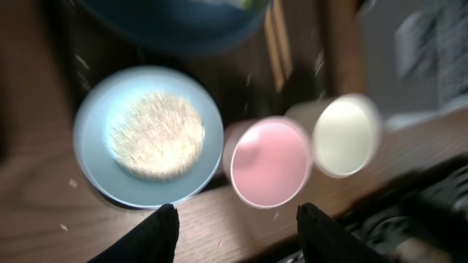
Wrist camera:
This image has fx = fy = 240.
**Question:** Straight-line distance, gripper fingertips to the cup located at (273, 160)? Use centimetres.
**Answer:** 15.3

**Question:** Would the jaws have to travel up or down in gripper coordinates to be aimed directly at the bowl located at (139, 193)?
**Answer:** down

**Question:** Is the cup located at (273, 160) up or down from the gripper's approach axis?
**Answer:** down

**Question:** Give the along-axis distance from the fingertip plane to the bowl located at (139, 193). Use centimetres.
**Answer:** 10.2

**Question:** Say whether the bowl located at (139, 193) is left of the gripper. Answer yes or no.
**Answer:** Yes

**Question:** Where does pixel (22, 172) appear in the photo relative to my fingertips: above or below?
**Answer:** Above

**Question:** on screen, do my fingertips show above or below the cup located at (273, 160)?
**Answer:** Below

